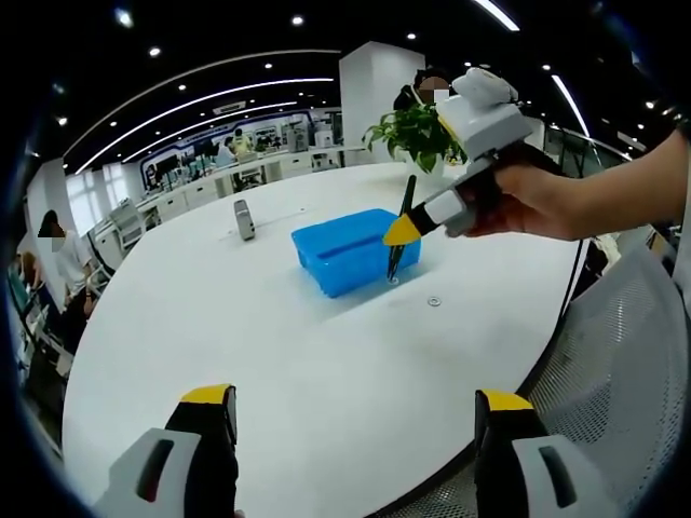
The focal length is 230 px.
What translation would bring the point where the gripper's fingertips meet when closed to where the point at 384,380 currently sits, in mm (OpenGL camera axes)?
(21, -34, -74)

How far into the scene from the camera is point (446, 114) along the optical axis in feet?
0.461

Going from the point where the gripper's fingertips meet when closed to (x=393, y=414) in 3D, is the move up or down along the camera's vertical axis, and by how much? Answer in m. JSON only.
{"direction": "down", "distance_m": 0.054}

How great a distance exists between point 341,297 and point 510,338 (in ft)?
0.692

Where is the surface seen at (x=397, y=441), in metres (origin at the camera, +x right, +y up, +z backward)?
(0.031, -0.127, -0.142)

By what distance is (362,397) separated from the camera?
0.582 ft

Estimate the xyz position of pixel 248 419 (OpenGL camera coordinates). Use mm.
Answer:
(-97, -126, -158)

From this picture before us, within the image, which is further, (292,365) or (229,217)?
(229,217)

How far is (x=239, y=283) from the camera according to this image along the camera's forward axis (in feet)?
1.067

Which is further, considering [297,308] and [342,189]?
[342,189]

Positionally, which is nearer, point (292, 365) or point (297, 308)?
point (292, 365)

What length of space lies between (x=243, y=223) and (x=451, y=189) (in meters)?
0.412

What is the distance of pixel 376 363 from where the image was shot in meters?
0.206

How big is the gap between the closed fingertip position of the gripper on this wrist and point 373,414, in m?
0.073

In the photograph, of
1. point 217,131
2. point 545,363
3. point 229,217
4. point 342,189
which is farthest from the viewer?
point 217,131

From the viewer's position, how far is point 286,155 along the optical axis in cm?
227.9

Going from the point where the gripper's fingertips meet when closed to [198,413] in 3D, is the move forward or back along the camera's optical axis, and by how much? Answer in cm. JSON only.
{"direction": "back", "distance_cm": 5.3}

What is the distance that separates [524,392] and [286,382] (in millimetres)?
229

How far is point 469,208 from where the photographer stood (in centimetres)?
16.7

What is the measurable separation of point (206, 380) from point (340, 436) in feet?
0.503

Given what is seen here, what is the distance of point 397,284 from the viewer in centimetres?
30.0

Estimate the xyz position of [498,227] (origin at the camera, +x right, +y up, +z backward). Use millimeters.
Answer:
(143, 52, -197)

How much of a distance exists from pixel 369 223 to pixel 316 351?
0.815 ft

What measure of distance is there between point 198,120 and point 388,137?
519.1 centimetres

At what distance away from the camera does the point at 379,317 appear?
0.832 ft

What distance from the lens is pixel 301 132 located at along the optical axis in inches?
102.39

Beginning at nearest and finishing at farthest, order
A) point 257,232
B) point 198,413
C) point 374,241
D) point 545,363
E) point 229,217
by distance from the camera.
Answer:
point 198,413
point 545,363
point 374,241
point 257,232
point 229,217
